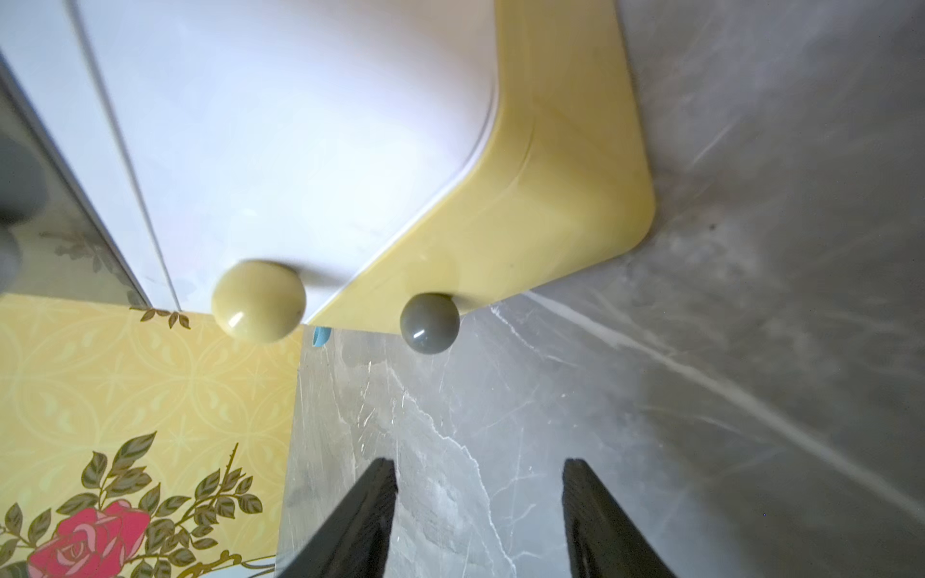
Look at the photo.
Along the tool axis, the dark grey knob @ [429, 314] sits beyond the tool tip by 0.065m.
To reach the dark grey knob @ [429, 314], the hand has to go left.
